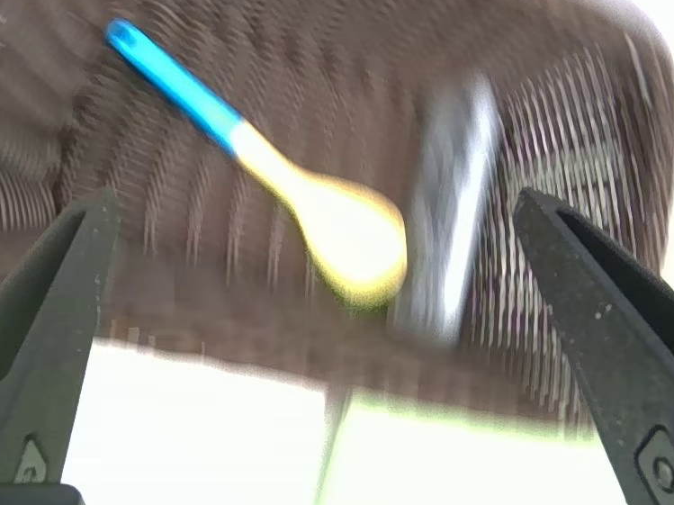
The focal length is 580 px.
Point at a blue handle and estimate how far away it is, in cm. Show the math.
Location: (215, 116)
Opposite edges: (111, 22), (231, 131)
Apparent span = √((231 − 111)² + (131 − 22)²) = 162 px
Actual span ≈ 8.3 cm
Distance = focal length × actual span / apparent span = 580 × 8.3 / 162 = 29.7 cm
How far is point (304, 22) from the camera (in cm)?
31.4
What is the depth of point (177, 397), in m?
0.29
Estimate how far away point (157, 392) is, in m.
0.29
